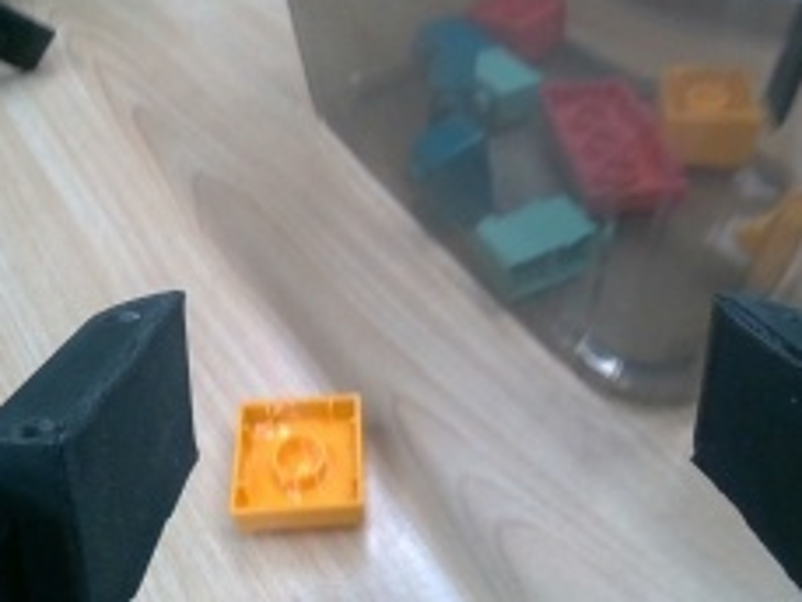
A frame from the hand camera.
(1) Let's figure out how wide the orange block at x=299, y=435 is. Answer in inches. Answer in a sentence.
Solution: The physical width of the orange block at x=299, y=435 comes out to 1.2 in.
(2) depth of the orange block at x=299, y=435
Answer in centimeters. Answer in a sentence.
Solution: The orange block at x=299, y=435 has a depth from the camera of 19.2 cm.
